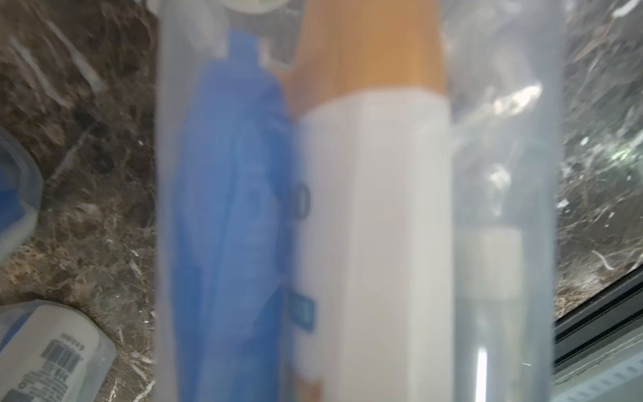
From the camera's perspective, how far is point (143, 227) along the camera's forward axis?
6.34 inches

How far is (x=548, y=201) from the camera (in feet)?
0.537

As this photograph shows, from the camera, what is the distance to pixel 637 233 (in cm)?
17.0

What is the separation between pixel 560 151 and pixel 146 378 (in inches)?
11.86

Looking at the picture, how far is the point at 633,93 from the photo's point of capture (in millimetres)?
128

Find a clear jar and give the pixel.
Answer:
[505,158]

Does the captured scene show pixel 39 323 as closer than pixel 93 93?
No

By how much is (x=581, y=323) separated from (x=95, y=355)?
33.1cm

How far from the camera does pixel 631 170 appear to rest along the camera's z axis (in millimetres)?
148

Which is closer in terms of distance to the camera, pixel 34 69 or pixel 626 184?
pixel 34 69

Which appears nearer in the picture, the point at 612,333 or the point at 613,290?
the point at 613,290

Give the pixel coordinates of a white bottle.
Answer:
(373, 253)

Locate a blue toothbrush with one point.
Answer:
(231, 229)

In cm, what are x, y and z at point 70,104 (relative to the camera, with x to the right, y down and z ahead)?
(-9.8, -3.5, 13.0)

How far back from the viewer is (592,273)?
7.35 inches

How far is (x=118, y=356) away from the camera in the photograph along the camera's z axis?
0.712 ft

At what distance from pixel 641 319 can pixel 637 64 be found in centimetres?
19.4

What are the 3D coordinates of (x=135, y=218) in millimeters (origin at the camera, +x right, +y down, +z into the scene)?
(-91, 9, 158)

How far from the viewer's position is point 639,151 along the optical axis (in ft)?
0.466

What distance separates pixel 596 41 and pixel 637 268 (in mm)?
158
